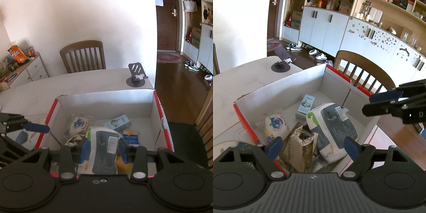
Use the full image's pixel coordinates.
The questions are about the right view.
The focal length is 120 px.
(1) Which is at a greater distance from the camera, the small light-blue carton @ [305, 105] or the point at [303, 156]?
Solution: The small light-blue carton @ [305, 105].
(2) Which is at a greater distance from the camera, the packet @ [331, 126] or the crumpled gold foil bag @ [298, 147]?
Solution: The packet.
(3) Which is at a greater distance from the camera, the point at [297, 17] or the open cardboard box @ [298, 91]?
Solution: The point at [297, 17].
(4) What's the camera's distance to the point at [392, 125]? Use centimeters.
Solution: 152.4 cm.
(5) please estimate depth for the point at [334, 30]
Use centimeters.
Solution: 175.4 cm.
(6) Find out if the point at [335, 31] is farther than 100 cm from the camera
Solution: Yes.
